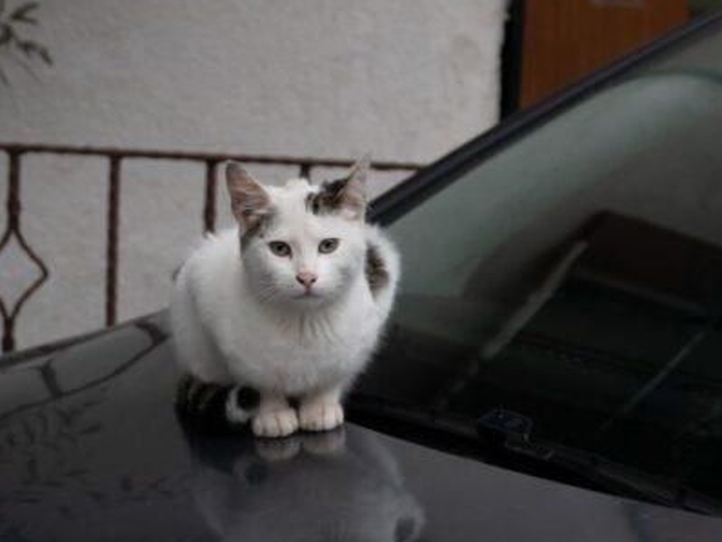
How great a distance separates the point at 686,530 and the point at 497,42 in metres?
3.06

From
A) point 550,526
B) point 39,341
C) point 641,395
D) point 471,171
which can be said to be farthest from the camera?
point 39,341

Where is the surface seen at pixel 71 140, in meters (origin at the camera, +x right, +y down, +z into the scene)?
(-0.71, -0.32, 4.32)

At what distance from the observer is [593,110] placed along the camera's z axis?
241 cm

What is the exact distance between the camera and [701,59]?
240 cm

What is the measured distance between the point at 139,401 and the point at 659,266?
650 mm

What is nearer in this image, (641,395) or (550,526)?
(550,526)

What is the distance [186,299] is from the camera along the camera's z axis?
1.90 metres

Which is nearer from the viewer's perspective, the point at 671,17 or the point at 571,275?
the point at 571,275

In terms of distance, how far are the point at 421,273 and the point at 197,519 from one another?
27.5 inches

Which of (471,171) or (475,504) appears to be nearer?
(475,504)

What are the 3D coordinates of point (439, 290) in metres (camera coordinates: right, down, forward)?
(0.10, 0.02, 2.18)

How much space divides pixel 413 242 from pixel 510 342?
301 mm

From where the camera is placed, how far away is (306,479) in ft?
5.60

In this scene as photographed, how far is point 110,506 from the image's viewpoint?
1.64 m

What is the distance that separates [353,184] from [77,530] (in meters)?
0.47

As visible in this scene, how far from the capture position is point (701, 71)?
2.38 meters

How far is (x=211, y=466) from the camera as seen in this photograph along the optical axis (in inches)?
68.9

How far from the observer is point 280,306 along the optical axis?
179 centimetres

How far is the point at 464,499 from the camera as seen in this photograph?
1.63 meters

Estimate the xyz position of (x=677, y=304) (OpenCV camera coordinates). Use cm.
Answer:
(36, 4, 206)

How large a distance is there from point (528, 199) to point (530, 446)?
615 millimetres

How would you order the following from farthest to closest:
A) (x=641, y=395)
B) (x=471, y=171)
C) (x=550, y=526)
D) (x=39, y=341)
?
(x=39, y=341), (x=471, y=171), (x=641, y=395), (x=550, y=526)
